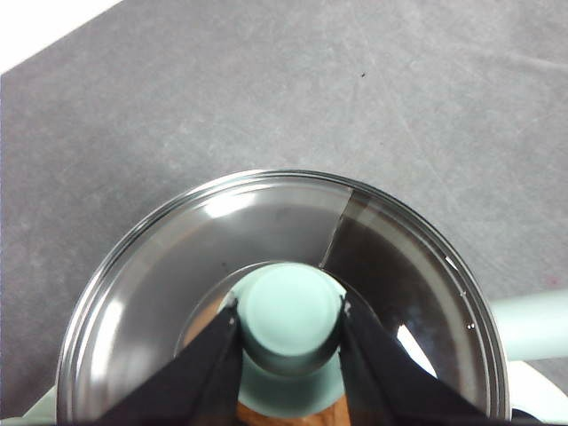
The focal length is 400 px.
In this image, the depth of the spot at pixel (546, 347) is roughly 18.2 centimeters.
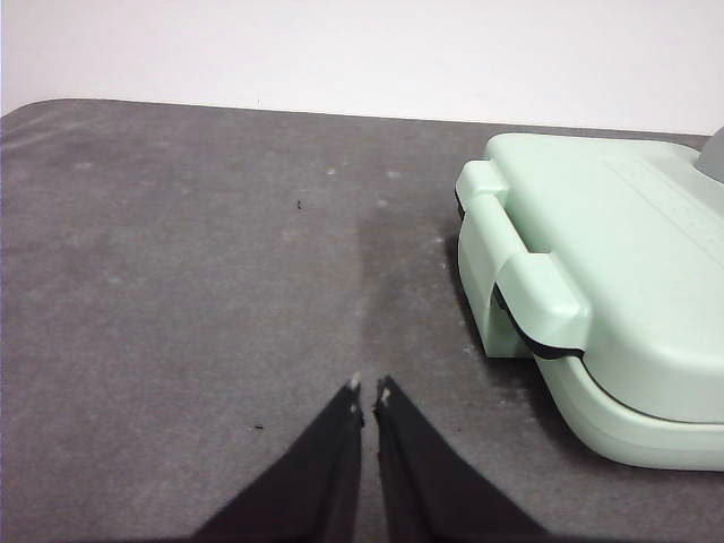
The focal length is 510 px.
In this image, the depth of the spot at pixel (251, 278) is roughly 35.8 centimeters.
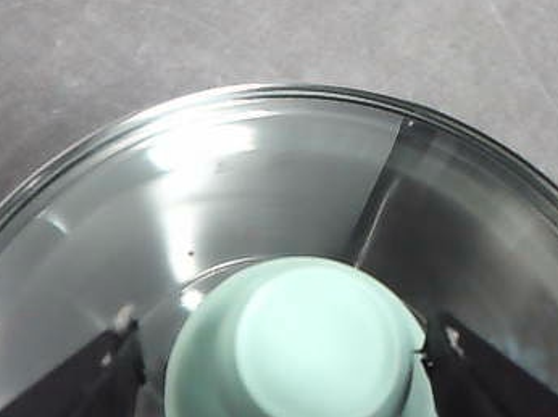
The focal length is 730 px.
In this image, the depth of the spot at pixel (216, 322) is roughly 12.3 centimeters.
